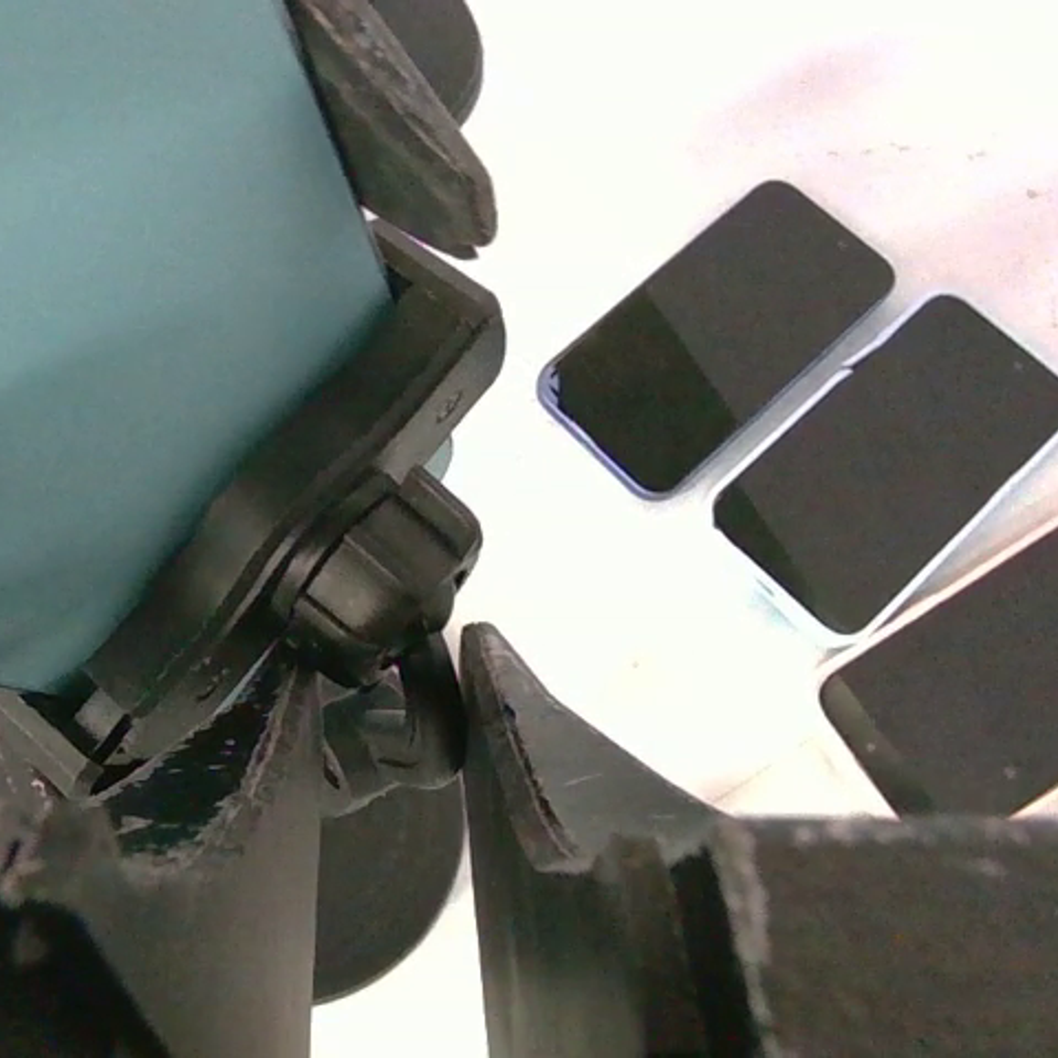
Prompt: Depth reading at the phone @ x=726, y=325 in inches?
Response: 14.8 in

Prompt: What width must the gripper clear to close on the phone @ x=726, y=325 in inches?
Response: 2.8 in

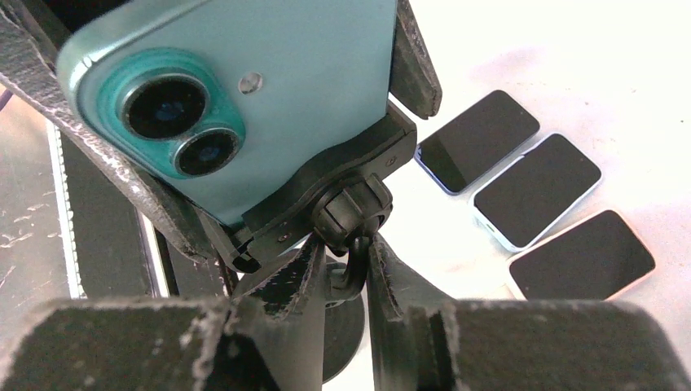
Prompt: Depth reading at the phone @ x=468, y=146 in inches?
Response: 15.3 in

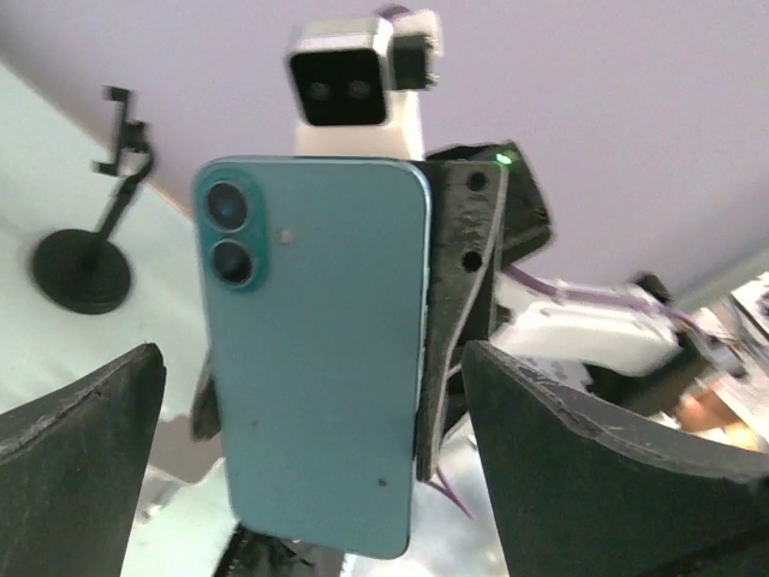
Prompt: Depth reading at the black stand @ x=82, y=273 in inches?
Response: 22.5 in

